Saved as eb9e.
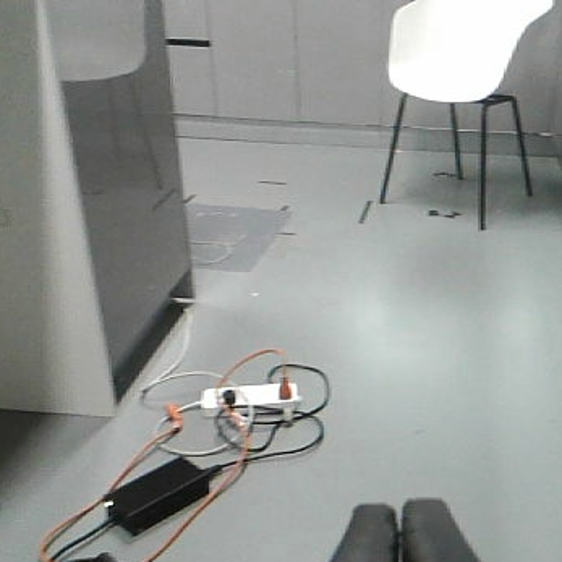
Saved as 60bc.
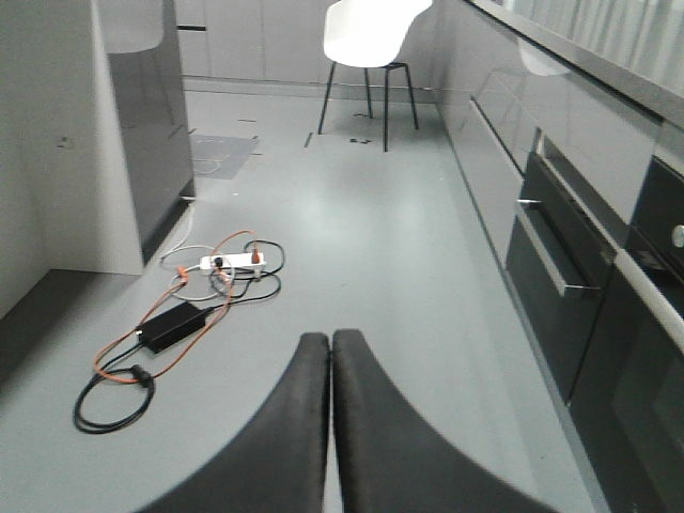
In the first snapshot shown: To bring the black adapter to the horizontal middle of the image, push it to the right.
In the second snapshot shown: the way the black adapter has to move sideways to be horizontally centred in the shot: right.
